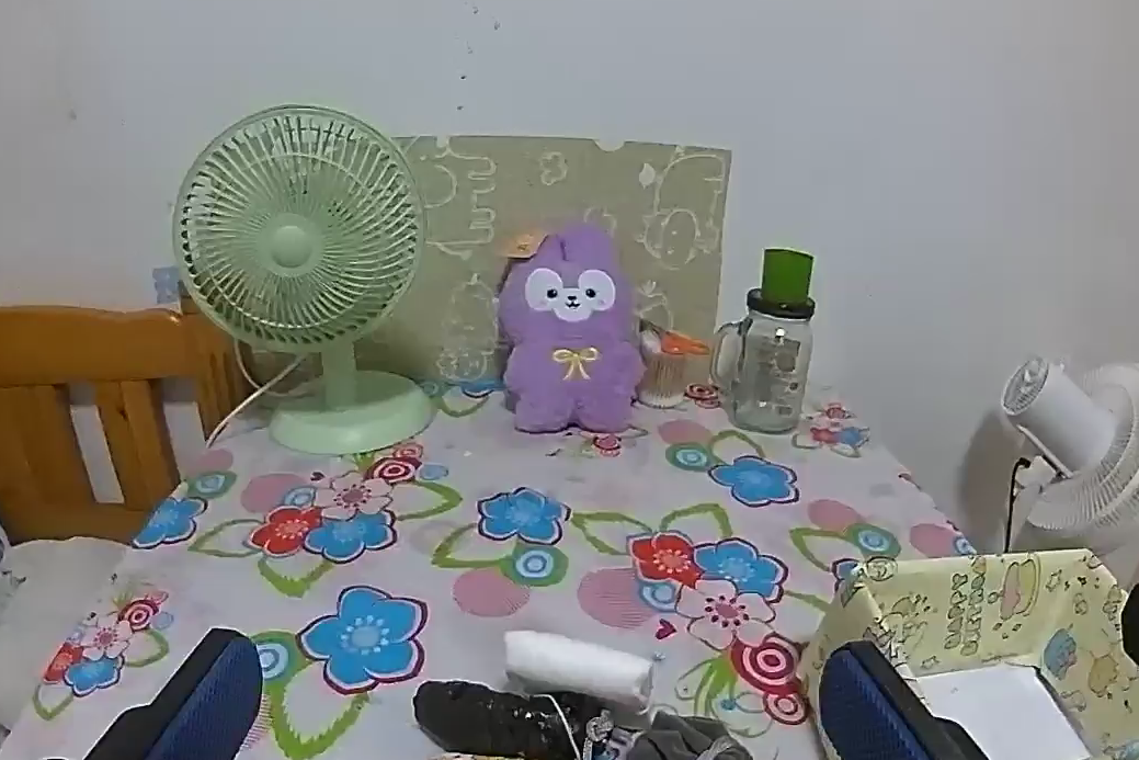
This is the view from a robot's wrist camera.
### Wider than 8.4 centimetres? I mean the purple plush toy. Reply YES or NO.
YES

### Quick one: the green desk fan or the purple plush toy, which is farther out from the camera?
The purple plush toy

